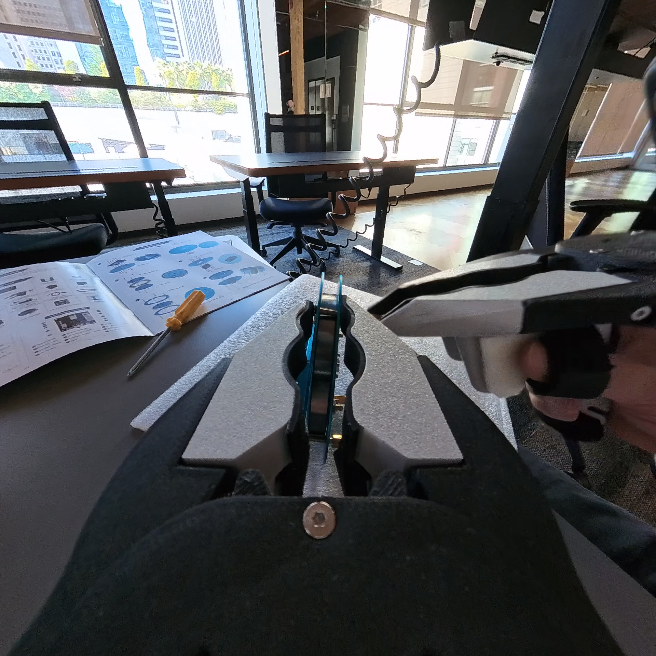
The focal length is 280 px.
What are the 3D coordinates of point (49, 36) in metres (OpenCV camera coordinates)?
(-2.074, -2.168, 2.049)

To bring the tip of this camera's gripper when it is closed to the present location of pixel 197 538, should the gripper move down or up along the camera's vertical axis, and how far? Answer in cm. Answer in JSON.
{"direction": "down", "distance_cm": 5.1}

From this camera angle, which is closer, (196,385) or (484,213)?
(196,385)

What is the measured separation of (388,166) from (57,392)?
1.67 m

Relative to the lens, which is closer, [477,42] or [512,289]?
[512,289]

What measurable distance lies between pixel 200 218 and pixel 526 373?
135.95 inches

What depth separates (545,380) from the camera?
13.4 cm

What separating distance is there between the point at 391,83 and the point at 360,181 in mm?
3133

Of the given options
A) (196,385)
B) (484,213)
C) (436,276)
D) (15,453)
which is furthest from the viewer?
(484,213)

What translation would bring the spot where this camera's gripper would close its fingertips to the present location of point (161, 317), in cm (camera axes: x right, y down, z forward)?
(-20.6, 0.1, 18.8)

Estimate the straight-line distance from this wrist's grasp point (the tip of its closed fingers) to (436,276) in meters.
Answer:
0.07

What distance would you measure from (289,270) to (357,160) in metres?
0.94

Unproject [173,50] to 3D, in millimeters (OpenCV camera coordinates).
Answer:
(-1369, -2450, 2432)

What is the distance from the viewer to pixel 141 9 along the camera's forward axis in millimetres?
2228

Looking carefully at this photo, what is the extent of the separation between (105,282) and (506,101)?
6.58m

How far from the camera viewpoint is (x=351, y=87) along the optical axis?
280.9cm

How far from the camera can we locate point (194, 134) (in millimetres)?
2815

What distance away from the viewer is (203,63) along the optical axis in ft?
8.46

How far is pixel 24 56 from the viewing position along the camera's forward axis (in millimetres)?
2032

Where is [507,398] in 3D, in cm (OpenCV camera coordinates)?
(74.6, 29.3, 114.3)

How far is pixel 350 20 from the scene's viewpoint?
2.53 metres

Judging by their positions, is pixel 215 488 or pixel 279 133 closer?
pixel 215 488

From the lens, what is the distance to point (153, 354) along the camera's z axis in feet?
0.95

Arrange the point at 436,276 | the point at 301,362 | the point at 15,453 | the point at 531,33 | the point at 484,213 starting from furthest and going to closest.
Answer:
the point at 531,33 → the point at 484,213 → the point at 15,453 → the point at 436,276 → the point at 301,362

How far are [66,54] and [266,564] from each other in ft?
11.85

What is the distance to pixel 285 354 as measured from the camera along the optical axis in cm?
9.6

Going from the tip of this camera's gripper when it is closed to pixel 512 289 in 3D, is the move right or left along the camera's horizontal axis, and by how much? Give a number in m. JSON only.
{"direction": "right", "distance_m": 0.083}
